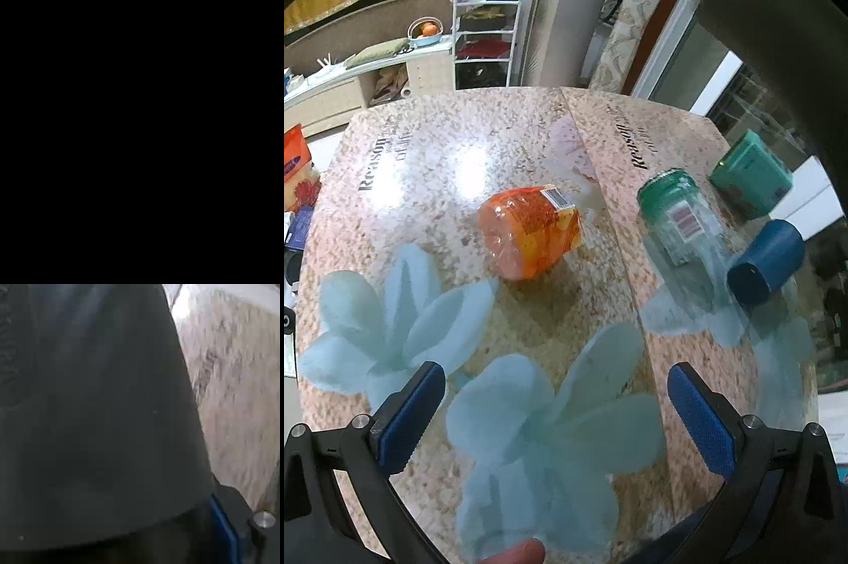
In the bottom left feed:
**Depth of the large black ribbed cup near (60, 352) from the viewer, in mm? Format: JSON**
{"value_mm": 58}

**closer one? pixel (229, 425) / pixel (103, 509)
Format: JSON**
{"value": "pixel (103, 509)"}

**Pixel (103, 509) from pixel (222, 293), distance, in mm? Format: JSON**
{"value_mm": 392}

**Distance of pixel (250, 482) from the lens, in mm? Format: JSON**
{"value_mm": 308}

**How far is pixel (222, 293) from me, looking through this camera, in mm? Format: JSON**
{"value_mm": 382}

